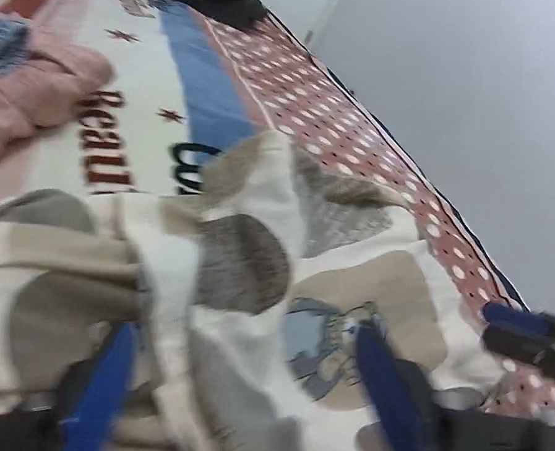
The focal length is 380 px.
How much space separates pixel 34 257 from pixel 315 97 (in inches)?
21.87

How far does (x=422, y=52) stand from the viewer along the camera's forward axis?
1.957 m

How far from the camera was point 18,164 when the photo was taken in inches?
9.00

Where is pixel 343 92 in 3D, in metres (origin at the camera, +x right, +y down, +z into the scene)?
(0.138, -0.270, 0.734)

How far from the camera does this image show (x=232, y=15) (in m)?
0.728

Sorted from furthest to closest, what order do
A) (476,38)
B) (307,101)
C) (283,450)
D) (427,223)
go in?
(476,38) → (307,101) → (427,223) → (283,450)

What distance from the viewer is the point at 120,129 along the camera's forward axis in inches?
12.41

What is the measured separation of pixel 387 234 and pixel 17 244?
230 millimetres

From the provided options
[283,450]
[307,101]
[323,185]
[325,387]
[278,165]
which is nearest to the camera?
[283,450]

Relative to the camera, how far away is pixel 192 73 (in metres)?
0.469

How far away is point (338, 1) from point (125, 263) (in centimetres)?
305.5

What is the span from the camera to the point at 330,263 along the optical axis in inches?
9.08

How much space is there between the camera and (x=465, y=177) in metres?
1.737

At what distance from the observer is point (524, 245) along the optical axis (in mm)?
1456

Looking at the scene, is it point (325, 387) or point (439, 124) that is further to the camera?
point (439, 124)

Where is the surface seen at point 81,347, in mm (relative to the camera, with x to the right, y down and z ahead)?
(-82, 52, 139)

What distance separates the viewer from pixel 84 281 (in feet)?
0.493

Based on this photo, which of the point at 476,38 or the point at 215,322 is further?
the point at 476,38

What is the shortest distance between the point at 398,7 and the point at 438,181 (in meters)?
1.196

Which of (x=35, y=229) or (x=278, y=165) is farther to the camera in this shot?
(x=278, y=165)

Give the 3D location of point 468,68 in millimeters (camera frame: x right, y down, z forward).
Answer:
(1026, -817, 1702)

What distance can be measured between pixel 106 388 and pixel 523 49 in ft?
6.691

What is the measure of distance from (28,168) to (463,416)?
28.8 cm
